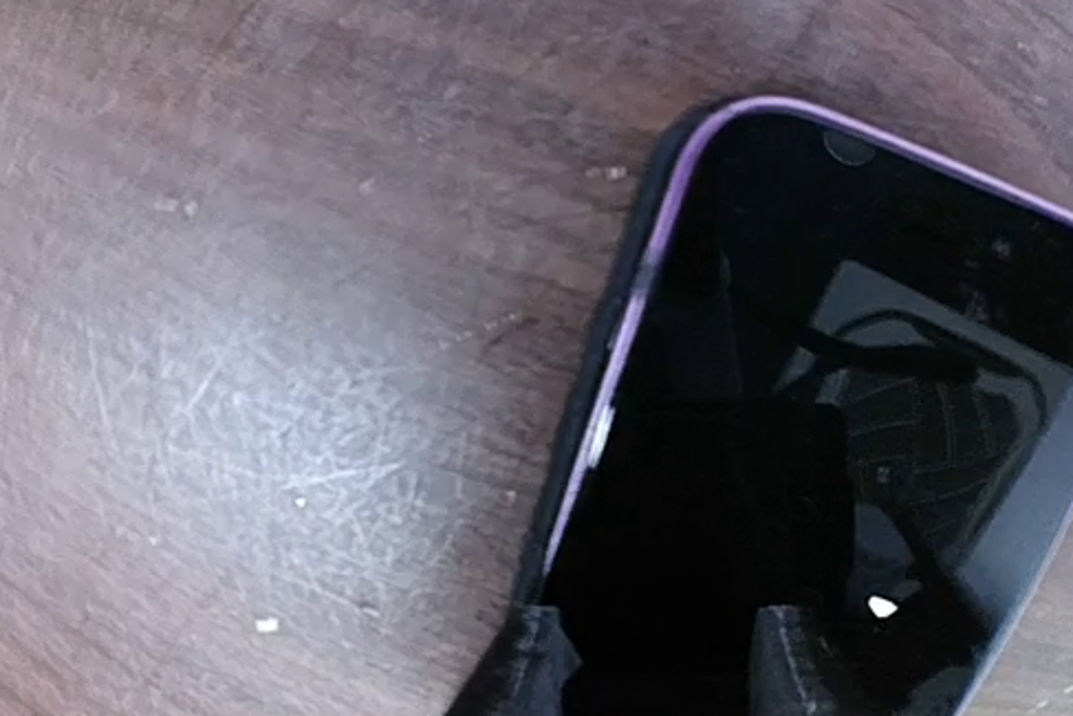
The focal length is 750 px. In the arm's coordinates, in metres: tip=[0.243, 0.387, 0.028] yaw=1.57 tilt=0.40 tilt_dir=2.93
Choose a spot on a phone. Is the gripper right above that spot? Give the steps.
Phone: pixel (862, 353)
Going straight down, the gripper lands at: (661, 650)
Gap right in the image ≈ 0.025 m
Gap up in the image ≈ 0.042 m
Image right, in the arm's axes = (cos(yaw), sin(yaw)) = (cos(1.57), sin(1.57)) = (0.001, 1.000)
Image up, in the arm's axes = (-sin(yaw), cos(yaw)) = (-1.000, 0.001)
Move = gap right × image right + gap up × image up = 0.025 × (0.001, 1.000) + 0.042 × (-1.000, 0.001) = (-0.042, 0.025) m
New position = tip + move = (0.243, 0.387) + (-0.042, 0.025) = (0.201, 0.412) m
Distance to move = √((-0.042)² + 0.025²) = 0.049 m
Lined up (within 0.02 m)? 0.049 ≥ 0.02, so no
